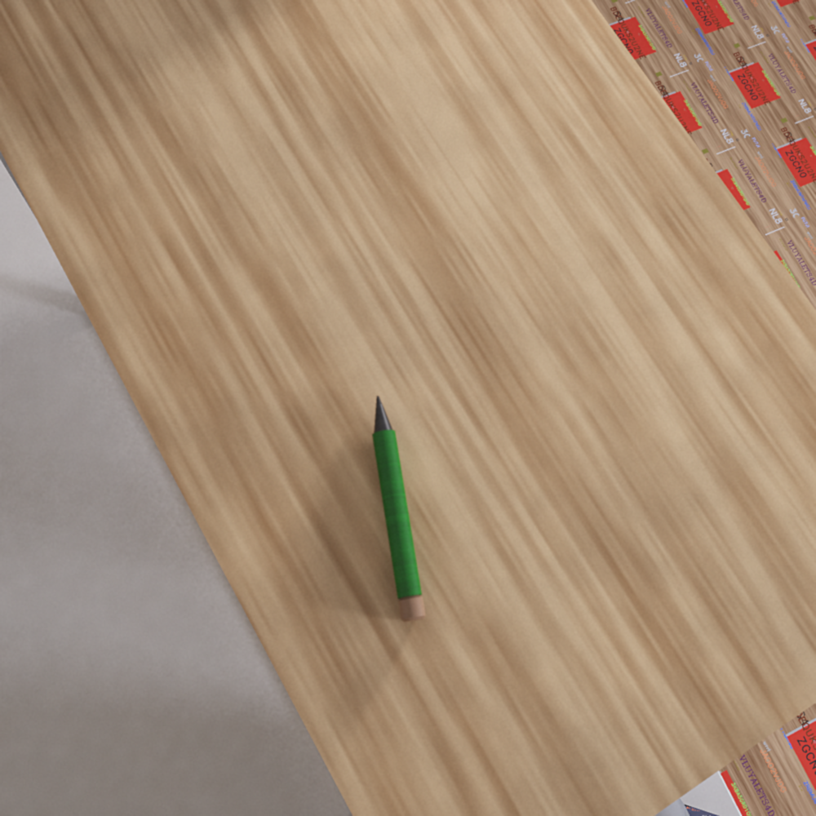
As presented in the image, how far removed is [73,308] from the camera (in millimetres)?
833

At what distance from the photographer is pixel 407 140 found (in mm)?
399

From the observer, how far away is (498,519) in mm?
355

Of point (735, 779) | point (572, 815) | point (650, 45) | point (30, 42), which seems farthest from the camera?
point (650, 45)

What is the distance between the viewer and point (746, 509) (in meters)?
0.366

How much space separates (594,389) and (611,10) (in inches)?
72.92

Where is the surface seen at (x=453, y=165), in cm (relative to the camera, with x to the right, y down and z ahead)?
(1.9, -10.4, 39.7)

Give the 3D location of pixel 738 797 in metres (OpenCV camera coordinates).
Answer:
(0.554, 0.652, 1.546)

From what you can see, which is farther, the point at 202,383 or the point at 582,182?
the point at 582,182

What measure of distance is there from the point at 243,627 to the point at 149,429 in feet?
1.485

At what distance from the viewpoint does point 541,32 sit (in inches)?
16.59

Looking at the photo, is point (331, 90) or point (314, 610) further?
point (331, 90)

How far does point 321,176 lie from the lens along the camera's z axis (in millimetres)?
390

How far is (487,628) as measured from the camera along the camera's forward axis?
343mm

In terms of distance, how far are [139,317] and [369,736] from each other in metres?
0.182

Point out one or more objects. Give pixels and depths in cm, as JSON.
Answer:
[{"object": "pen", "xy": [396, 518], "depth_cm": 34.2}]

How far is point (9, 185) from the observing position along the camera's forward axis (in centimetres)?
86.1

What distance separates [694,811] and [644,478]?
44.5 cm
